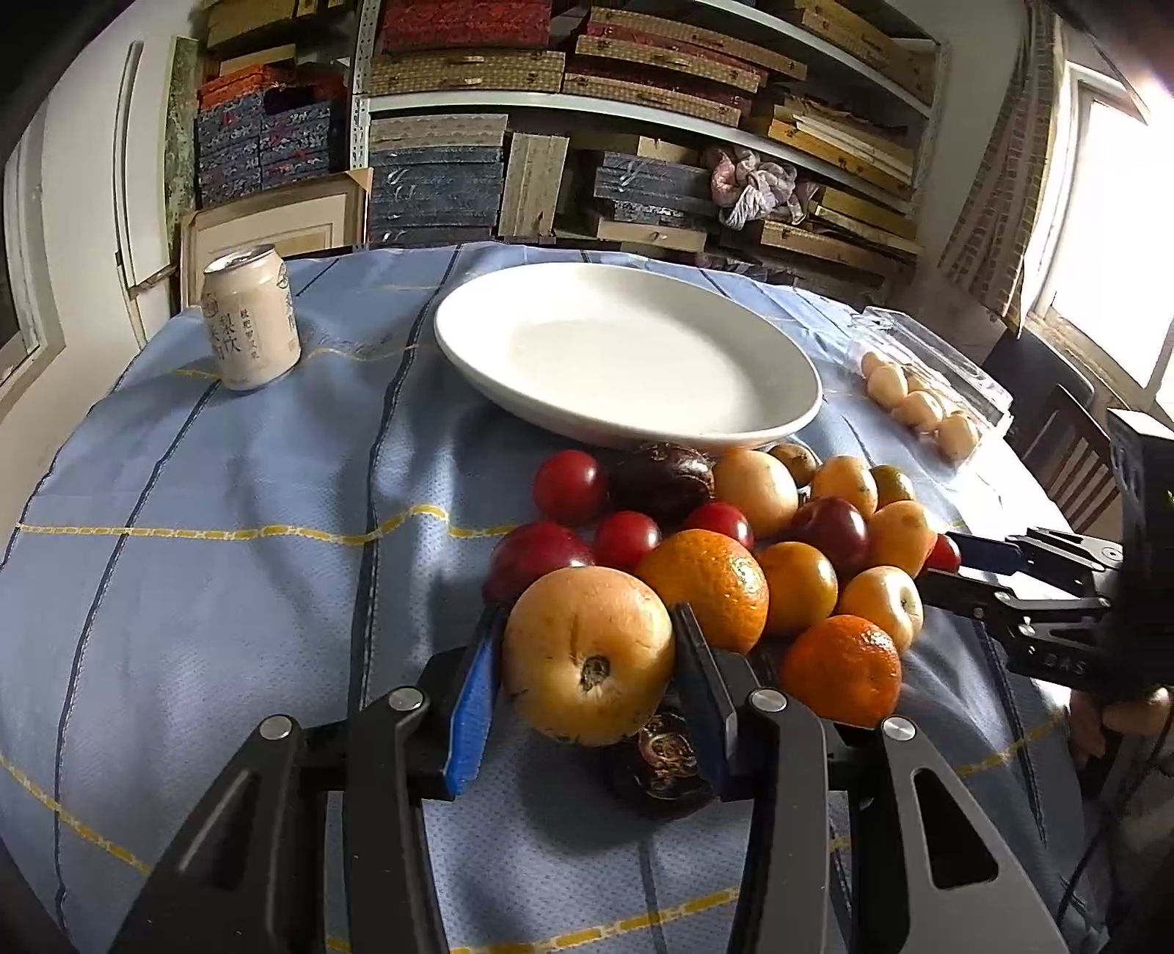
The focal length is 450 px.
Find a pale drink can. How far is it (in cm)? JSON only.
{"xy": [250, 316], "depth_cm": 20.3}
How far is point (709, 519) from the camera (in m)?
0.17
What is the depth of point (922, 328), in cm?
35.0
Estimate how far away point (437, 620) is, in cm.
15.2
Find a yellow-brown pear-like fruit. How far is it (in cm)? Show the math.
Position in the image: (588, 652)
Edges: (504, 634), (669, 675)
Apparent size = sqrt((669 - 504)^2 + (675 - 634)^2) = 170 px
Physical size: about 3.9 cm
Distance = focal length * physical size / apparent size = 450 * 3.9 / 170 = 10.3 cm
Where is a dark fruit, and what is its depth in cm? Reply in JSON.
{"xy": [661, 762], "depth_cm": 10.9}
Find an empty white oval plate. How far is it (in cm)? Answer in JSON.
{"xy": [734, 409], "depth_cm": 27.4}
